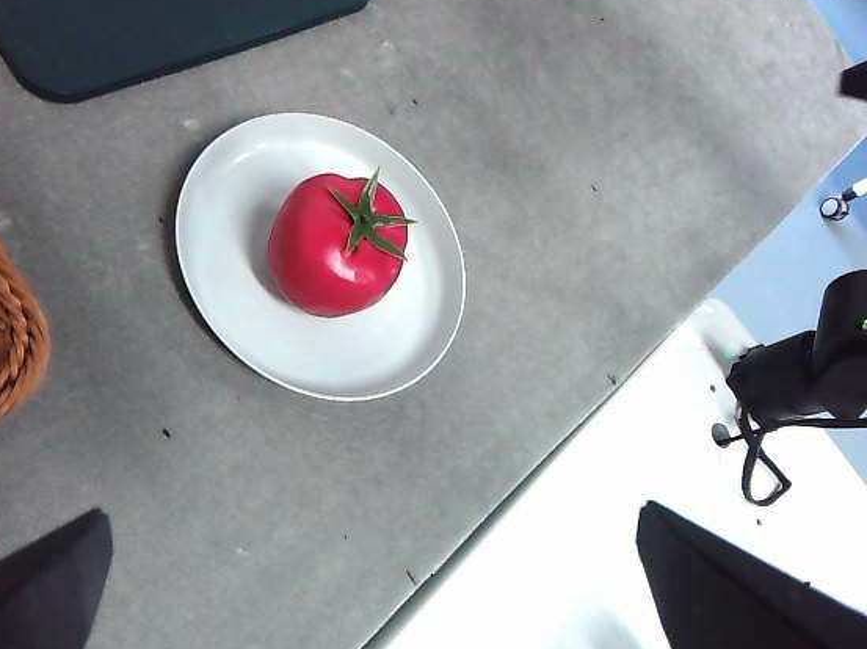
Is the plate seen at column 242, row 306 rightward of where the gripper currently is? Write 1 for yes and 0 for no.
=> 0
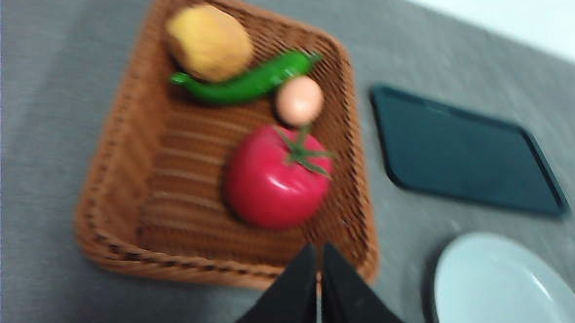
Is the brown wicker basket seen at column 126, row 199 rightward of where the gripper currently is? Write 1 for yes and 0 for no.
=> 0
